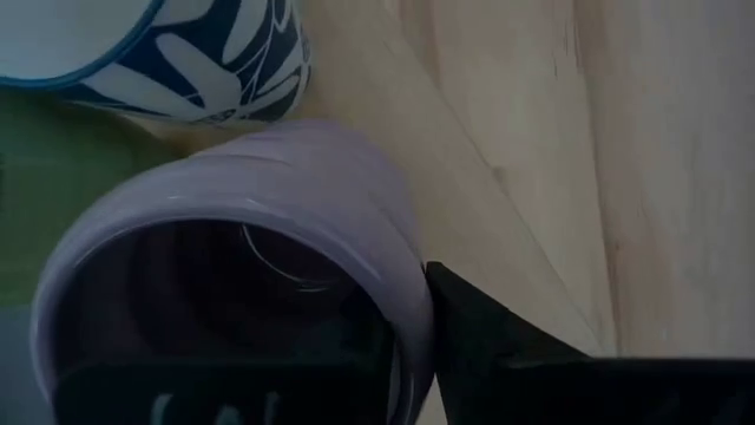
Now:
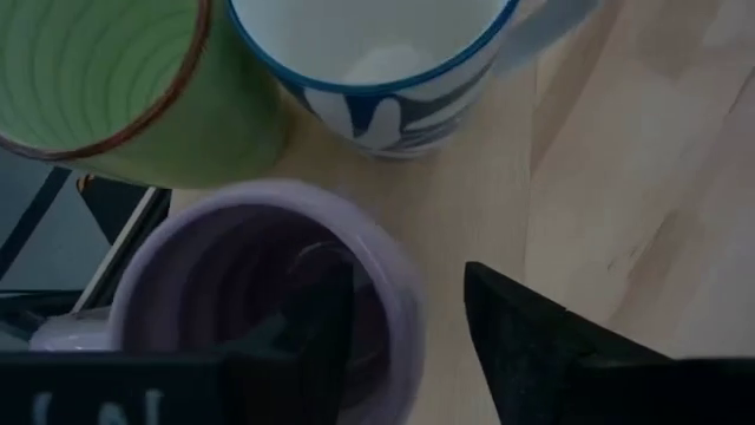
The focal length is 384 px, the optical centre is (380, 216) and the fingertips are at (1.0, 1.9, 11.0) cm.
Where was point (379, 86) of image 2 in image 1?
[133, 30]
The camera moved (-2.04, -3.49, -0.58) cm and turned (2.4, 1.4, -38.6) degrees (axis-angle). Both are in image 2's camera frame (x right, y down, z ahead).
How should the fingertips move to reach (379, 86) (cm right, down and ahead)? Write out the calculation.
Same point in image 1: (133, 30)
Lens distortion: small
Without the rotation = (133, 30) rotated by (-2.4, -1.4, 38.6) degrees = (290, -67)
Parallax in y = -67 - 86 = -153 px
Pixels from centre = -67 - 216 = -283 px
Depth = (focal length * move down - pixels from centre * move ahead) / parallax = (384 * (-3.49) - (-283) * (-0.58)) / (-153) = (-1340.16 - 164.14) / (-153) = -1504.3 / (-153) = 9.8 cm
Right of the camera = (x - centre x) * depth / focal length = (379 - 380) * 9.8 / 384 = 0.0 cm
Down from the camera = (y - centre y) * depth / focal length = (86 - 216) * 9.8 / 384 = -3.3 cm
Offset = (right, down, depth) - fingertips = (0.0, -3.3, 9.8) - (1.0, 1.9, 11.0) = (-1.0, -5.2, -1.2) cm
Is that point where the fingertips would close? no
